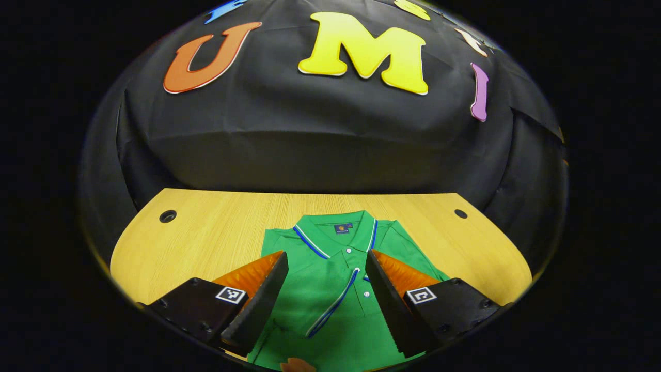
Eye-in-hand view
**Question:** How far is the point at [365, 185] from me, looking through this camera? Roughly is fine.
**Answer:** 44 cm

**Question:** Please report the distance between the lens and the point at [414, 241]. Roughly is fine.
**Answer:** 29 cm

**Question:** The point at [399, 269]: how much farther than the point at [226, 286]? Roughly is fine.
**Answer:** 3 cm

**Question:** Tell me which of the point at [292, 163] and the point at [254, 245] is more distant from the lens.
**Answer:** the point at [292, 163]

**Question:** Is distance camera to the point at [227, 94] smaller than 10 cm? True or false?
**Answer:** false

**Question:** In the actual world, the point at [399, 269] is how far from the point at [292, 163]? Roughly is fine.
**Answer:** 34 cm

